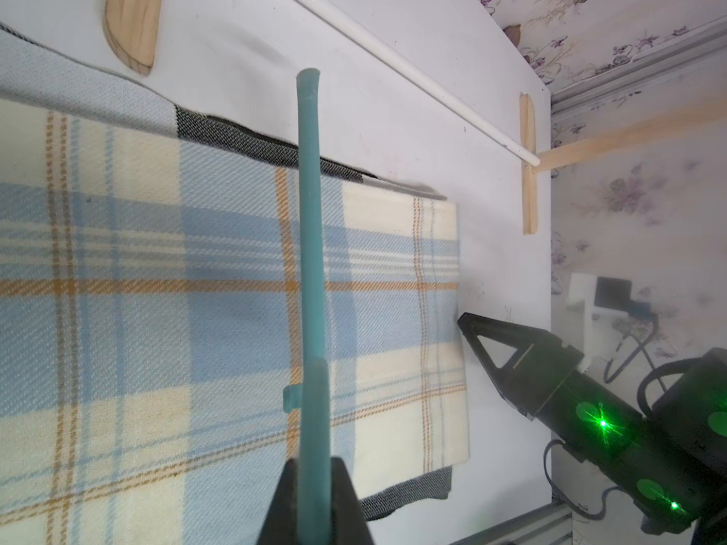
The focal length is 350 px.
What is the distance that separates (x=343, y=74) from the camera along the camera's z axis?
0.343m

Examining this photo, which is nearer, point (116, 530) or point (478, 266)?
point (116, 530)

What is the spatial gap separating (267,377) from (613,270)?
0.705 m

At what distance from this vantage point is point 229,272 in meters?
0.216

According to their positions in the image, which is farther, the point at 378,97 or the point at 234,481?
the point at 378,97

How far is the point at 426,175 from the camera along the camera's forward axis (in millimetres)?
429

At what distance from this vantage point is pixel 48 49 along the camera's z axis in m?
0.178

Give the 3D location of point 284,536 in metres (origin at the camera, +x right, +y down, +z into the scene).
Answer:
(-0.016, 0.048, 0.065)

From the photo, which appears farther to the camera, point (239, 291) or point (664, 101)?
point (664, 101)

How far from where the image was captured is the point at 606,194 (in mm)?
735

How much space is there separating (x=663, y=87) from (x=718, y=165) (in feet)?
0.544

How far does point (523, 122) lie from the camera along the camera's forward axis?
24.76 inches

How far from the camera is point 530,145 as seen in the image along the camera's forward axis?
0.626 m

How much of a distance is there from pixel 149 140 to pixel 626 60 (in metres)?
0.851

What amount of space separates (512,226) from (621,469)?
0.362 m

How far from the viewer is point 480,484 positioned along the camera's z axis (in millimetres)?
468

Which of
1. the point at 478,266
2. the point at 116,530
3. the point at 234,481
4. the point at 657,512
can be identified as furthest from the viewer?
the point at 478,266

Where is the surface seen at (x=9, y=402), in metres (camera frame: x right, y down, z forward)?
(-0.160, 0.055, 0.136)

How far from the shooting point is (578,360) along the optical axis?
0.308 meters

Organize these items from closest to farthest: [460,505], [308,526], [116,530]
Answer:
[308,526] → [116,530] → [460,505]

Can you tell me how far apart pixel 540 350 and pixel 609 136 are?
0.383 m

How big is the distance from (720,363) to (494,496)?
1.057ft

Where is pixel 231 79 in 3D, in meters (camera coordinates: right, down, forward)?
(-0.103, -0.139, 0.258)
